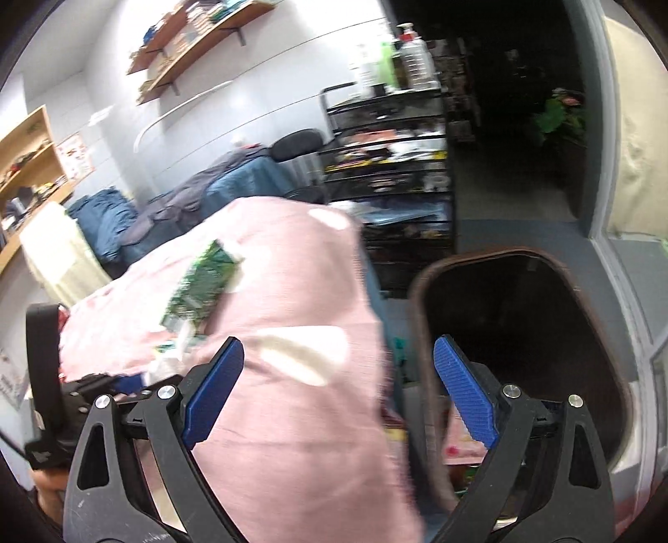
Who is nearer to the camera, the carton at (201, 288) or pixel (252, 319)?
pixel (252, 319)

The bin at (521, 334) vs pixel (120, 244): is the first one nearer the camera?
yes

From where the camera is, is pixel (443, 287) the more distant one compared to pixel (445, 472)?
yes

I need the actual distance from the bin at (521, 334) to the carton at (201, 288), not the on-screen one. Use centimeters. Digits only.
45.6

